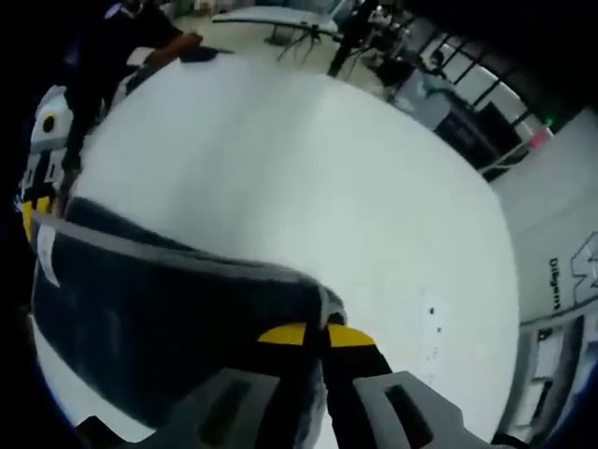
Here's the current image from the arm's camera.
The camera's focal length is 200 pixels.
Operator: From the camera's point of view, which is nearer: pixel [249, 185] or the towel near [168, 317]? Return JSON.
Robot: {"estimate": "towel near [168, 317]"}
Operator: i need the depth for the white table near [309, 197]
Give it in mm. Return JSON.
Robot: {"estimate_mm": 213}
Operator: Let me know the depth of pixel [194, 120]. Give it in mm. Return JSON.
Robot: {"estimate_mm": 201}
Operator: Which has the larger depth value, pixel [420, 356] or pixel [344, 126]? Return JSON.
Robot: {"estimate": "pixel [344, 126]"}
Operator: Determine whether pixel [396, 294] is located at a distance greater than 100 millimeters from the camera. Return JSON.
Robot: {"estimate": true}
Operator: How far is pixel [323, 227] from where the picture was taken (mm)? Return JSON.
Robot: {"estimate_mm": 205}
